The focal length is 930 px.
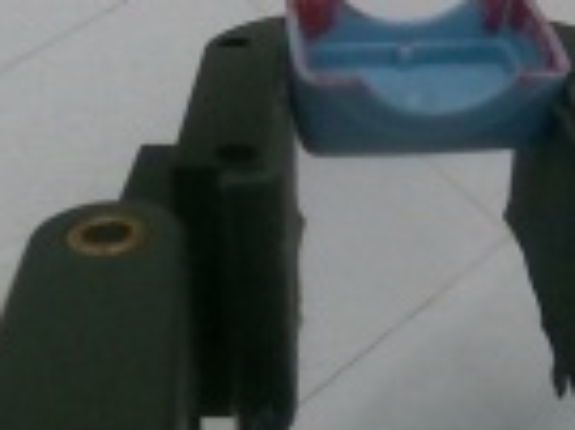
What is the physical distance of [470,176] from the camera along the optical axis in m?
0.16

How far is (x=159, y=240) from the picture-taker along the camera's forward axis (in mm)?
76

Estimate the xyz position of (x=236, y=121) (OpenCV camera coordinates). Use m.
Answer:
(-0.005, -0.009, 0.089)

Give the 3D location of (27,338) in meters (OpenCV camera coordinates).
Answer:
(-0.018, 0.009, 0.066)

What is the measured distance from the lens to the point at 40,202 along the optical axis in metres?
0.17

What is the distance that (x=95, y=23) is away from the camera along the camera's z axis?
190mm

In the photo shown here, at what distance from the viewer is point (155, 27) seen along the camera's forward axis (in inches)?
7.41

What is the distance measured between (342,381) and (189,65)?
72 mm

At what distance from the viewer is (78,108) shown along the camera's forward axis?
0.585 ft

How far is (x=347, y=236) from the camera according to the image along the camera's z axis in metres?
0.16

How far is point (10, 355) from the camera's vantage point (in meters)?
0.06

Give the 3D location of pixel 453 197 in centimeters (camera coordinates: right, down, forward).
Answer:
(2.9, -0.3, 16.0)

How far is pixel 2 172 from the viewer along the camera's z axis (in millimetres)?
171
